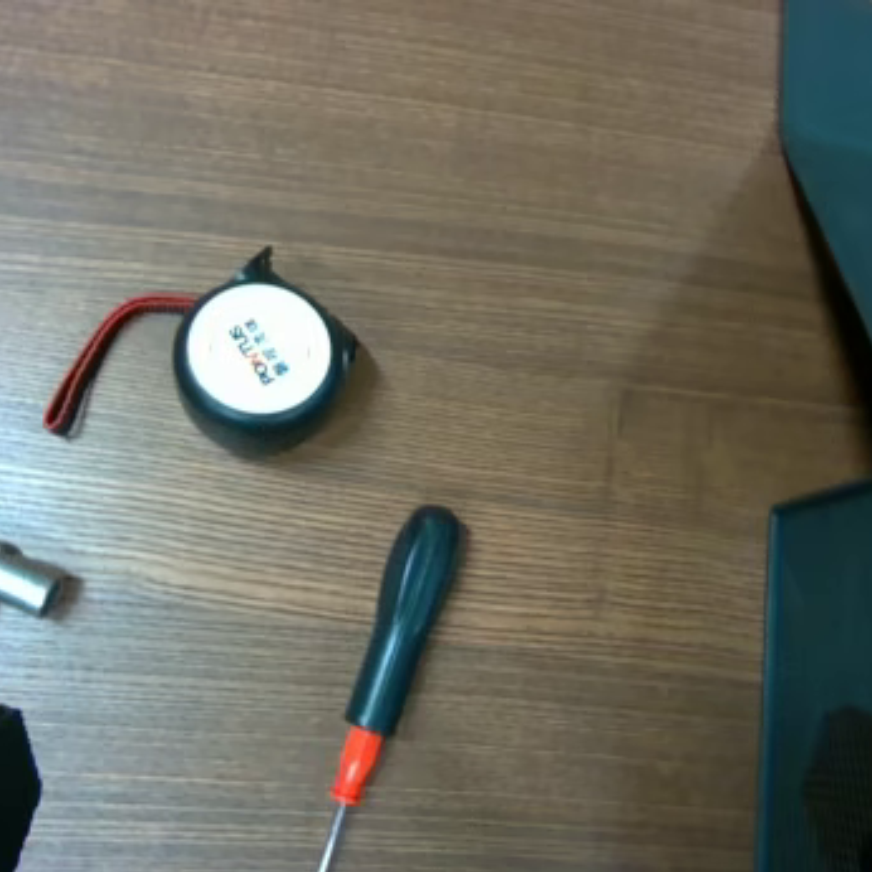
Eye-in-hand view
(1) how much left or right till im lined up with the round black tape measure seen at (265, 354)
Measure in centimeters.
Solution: left 5.0 centimetres
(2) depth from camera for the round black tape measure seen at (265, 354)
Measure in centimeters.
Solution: 25.6 centimetres
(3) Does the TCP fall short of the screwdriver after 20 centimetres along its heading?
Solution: no
